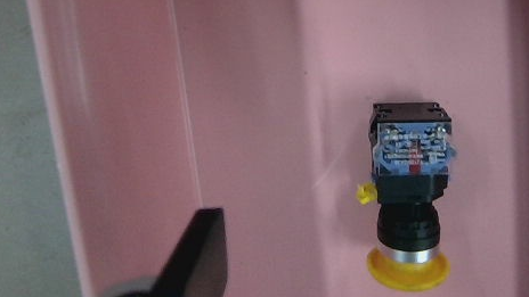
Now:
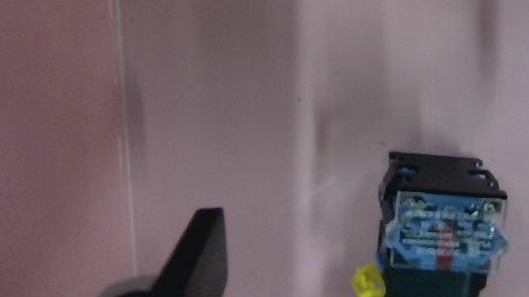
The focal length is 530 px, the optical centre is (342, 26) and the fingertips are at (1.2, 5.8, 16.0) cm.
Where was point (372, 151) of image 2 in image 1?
[361, 105]
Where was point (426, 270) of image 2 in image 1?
[403, 175]
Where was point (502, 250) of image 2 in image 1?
[453, 158]
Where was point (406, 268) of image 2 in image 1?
[389, 176]
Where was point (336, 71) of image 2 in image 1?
[330, 50]
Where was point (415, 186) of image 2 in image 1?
[389, 119]
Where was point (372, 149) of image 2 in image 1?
[361, 103]
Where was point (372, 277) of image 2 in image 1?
[368, 189]
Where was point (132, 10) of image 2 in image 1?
[185, 22]
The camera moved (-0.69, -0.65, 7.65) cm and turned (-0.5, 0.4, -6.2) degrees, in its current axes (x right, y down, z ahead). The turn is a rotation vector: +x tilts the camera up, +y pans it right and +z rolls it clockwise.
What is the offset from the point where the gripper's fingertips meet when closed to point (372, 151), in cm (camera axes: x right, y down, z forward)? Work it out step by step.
In image 1: (361, 105)
Lens distortion: small
Without the rotation = (361, 105) rotated by (0.5, -0.4, 6.2) degrees = (349, 102)
Parallax in y = 102 − 151 = -49 px
Pixels from centre = 102 − 26 = 76 px
Depth = (focal length × move down − pixels from centre × move ahead) ÷ parallax = (530 × (-0.65) − 76 × 7.65) ÷ (-49) = (-344.5 − 581.4) ÷ (-49) = -925.9 ÷ (-49) = 18.9 cm
Right of the camera = (x − centre x) × depth ÷ focal length = (372 − 342) × 18.9 ÷ 530 = 1.1 cm
Down from the camera = (y − centre y) × depth ÷ focal length = (151 − 26) × 18.9 ÷ 530 = 4.5 cm
From the fingertips = (right, down, depth) − fingertips = (1.1, 4.5, 18.9) − (1.2, 5.8, 16.0) = (-0.1, -1.3, 2.9) cm
Between the fingers? no
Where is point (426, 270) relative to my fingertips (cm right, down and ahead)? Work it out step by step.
In image 1: (403, 175)
Lens distortion: small
Without the rotation = (403, 175) rotated by (0.5, -0.4, 6.2) degrees = (383, 175)
Parallax in y = 175 − 270 = -95 px
Pixels from centre = 175 − 26 = 149 px
Depth = (focal length × move down − pixels from centre × move ahead) ÷ parallax = (530 × (-0.65) − 149 × 7.65) ÷ (-95) = (-344.5 − 1139.85) ÷ (-95) = -1484.35 ÷ (-95) = 15.6 cm
Right of the camera = (x − centre x) × depth ÷ focal length = (426 − 342) × 15.6 ÷ 530 = 2.5 cm
Down from the camera = (y − centre y) × depth ÷ focal length = (270 − 26) × 15.6 ÷ 530 = 7.2 cm
From the fingertips = (right, down, depth) − fingertips = (2.5, 7.2, 15.6) − (1.2, 5.8, 16.0) = (1.3, 1.4, -0.4) cm
Between the fingers? maybe
